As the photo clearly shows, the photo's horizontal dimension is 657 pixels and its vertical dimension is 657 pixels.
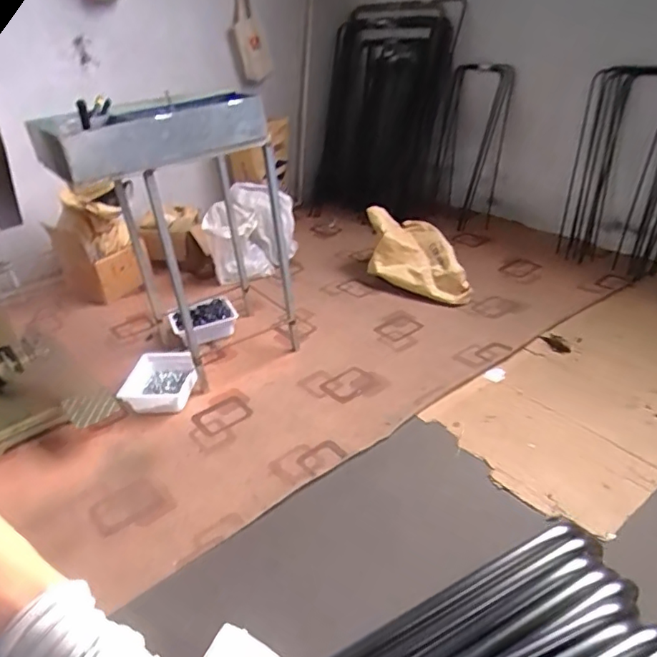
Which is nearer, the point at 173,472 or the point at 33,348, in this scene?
the point at 173,472

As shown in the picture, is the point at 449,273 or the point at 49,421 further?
the point at 449,273

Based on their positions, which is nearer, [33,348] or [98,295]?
[33,348]

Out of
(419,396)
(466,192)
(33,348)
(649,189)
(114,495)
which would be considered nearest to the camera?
(114,495)

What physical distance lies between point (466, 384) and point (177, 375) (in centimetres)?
100.3

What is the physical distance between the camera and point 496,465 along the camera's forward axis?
1.474m

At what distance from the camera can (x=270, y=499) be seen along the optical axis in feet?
4.778

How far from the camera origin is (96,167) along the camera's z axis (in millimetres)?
1388

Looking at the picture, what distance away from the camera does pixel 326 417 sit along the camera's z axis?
5.639 feet

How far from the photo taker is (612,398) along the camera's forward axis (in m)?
1.617

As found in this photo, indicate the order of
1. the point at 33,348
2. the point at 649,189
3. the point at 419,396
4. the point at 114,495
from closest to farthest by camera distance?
the point at 114,495 → the point at 419,396 → the point at 33,348 → the point at 649,189

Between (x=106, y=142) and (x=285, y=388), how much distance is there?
3.111 ft

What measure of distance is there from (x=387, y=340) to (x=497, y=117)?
1167 mm

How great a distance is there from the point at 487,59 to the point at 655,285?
1149 mm

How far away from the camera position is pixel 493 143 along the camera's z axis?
2.497 m

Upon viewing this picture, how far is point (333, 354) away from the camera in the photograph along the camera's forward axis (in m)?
2.028

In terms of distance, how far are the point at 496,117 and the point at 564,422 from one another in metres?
1.473

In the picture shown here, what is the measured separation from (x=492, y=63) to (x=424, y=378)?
1392 mm

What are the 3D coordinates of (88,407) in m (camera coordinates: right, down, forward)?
(-0.737, 0.243, 1.648)

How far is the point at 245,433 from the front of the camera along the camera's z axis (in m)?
1.665

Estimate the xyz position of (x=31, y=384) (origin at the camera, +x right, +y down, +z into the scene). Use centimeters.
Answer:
(-94.8, 17.9, 171.2)

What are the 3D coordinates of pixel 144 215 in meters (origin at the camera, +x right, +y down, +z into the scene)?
(-0.888, -0.545, 2.596)

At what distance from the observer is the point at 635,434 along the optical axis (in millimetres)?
1515
